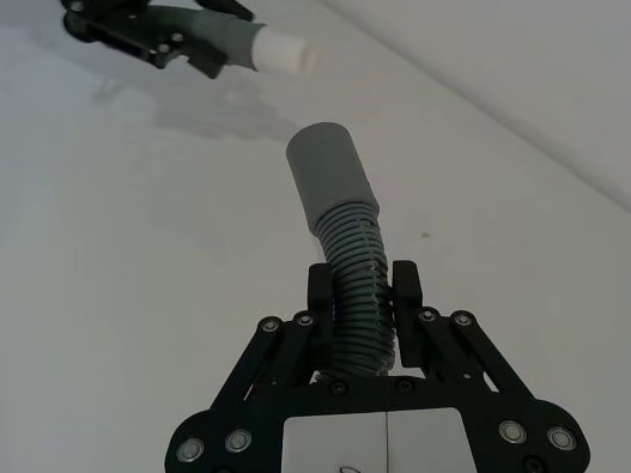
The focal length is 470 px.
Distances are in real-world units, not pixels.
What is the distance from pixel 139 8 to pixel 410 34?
281 mm

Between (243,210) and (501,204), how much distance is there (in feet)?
0.601

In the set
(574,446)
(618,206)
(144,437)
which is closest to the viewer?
(574,446)

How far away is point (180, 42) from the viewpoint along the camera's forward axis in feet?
0.763

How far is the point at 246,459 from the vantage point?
102 millimetres

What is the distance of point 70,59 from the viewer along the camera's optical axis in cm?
38.1

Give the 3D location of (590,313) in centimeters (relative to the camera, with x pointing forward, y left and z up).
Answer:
(28.8, -17.5, -4.9)

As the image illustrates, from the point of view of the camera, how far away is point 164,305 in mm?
275

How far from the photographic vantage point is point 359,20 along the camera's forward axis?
0.472m

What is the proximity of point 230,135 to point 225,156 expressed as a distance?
22mm

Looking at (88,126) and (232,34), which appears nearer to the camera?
(232,34)

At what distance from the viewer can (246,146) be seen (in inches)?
13.90

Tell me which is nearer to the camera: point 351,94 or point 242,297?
point 242,297

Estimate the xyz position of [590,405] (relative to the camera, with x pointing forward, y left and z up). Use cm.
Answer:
(25.2, -15.4, -9.4)

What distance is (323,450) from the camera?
0.102m

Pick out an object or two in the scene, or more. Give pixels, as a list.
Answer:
- wide cuff (327,174)

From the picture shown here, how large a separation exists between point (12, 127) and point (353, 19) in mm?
321

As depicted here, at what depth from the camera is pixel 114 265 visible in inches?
11.29
